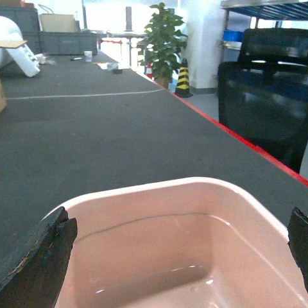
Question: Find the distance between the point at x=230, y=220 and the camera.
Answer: 314 mm.

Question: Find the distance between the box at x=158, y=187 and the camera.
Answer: 301 mm.

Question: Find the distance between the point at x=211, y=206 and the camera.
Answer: 327 mm.

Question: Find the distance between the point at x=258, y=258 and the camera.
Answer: 279 mm.

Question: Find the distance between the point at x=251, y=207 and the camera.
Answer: 285 mm.

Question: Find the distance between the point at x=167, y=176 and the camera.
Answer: 626 mm.

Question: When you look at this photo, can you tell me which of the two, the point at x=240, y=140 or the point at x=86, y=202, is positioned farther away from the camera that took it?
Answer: The point at x=240, y=140.

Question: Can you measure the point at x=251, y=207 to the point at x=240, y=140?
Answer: 591 mm.

